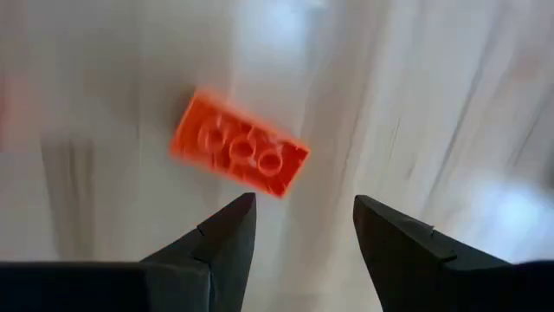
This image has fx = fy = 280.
**Report the depth value at the spot at pixel 106,231.
A) 500 mm
B) 155 mm
C) 278 mm
D) 899 mm**
B) 155 mm

**Which lies at a shorter distance from the camera: the spot at pixel 325,57 or the spot at pixel 478,72?
A) the spot at pixel 478,72
B) the spot at pixel 325,57**
B) the spot at pixel 325,57

**Which is farther out, the spot at pixel 403,70 or the spot at pixel 27,189?
A) the spot at pixel 27,189
B) the spot at pixel 403,70**
B) the spot at pixel 403,70

**Which is further off, the spot at pixel 331,152 or the spot at pixel 336,275?
A) the spot at pixel 336,275
B) the spot at pixel 331,152**
A) the spot at pixel 336,275

